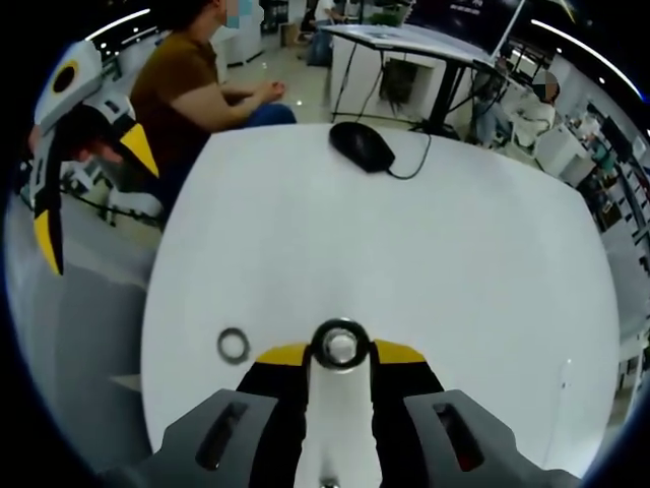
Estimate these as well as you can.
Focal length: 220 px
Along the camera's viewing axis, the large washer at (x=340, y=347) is 12.6 centimeters out.
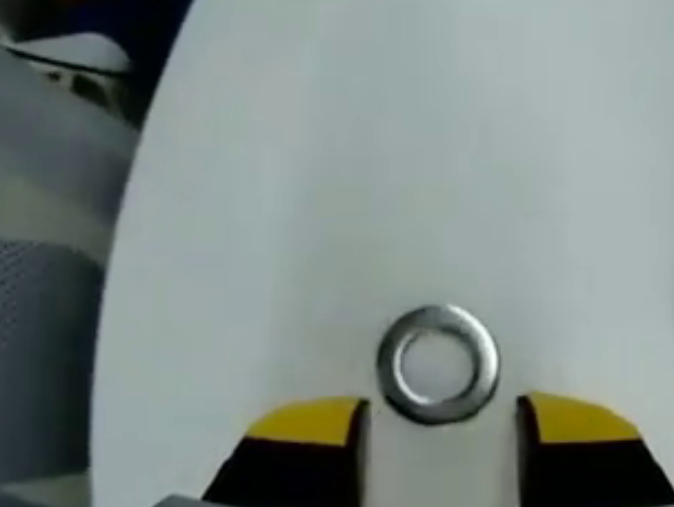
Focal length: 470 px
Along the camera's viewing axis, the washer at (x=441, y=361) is 13.6 centimeters out.
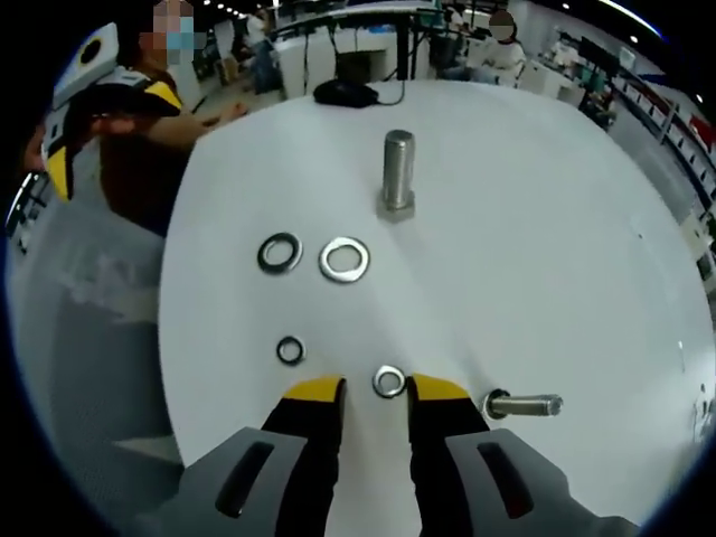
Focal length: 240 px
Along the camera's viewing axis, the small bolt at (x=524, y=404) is 7.9 centimeters out.
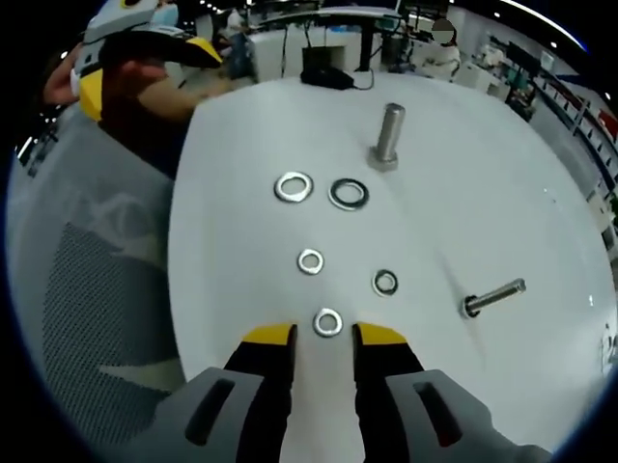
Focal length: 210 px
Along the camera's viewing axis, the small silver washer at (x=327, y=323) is 12.6 centimeters out.
